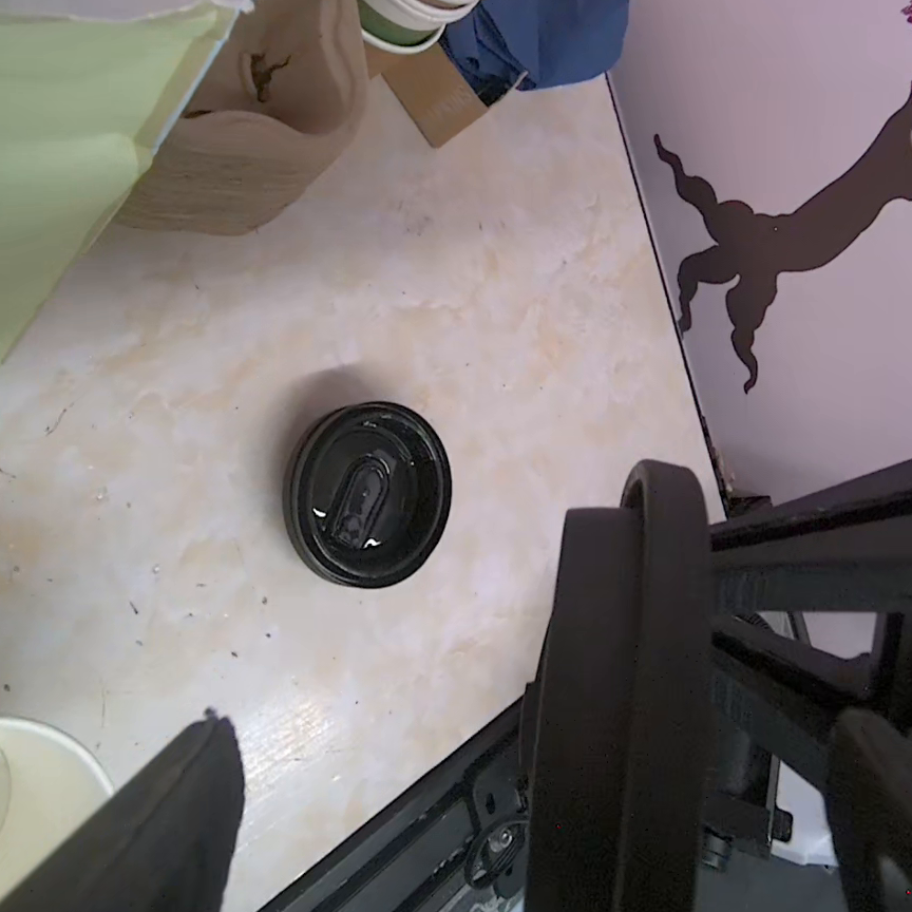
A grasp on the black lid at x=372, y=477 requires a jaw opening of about 9.1 centimeters.
